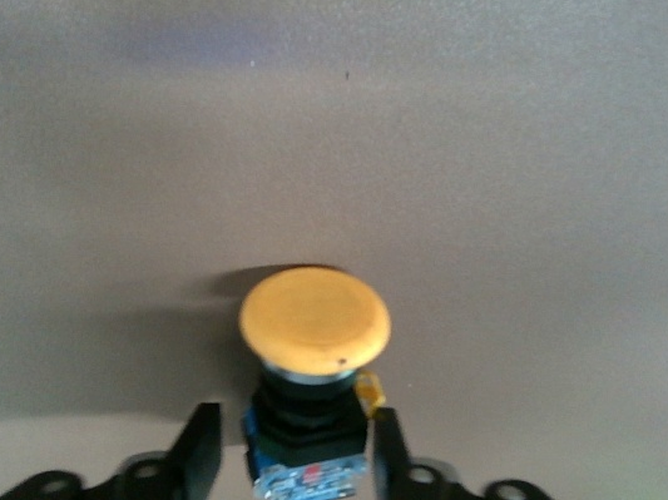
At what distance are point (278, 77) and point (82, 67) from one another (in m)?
0.042

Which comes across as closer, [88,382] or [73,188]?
[73,188]

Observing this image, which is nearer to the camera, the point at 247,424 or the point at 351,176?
the point at 351,176

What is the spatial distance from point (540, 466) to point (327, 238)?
0.166 meters

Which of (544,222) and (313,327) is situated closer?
(313,327)

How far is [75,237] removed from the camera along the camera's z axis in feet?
0.406

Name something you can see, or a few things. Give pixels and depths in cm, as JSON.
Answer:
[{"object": "button", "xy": [311, 367], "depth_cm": 11.8}]

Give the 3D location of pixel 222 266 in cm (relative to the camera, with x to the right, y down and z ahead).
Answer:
(-3.1, 0.5, 13.6)

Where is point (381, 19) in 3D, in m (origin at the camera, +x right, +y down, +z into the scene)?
(0.011, -0.051, 0.109)

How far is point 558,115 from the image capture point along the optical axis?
129 mm

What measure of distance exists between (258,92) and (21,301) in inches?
3.42

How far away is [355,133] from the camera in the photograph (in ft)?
0.401

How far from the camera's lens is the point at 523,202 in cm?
14.2

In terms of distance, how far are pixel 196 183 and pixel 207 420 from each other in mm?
73

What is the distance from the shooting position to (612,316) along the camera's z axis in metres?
0.175

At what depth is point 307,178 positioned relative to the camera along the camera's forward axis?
0.127 metres

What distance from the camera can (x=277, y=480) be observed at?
0.468ft

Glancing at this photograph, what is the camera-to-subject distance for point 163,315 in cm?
14.1
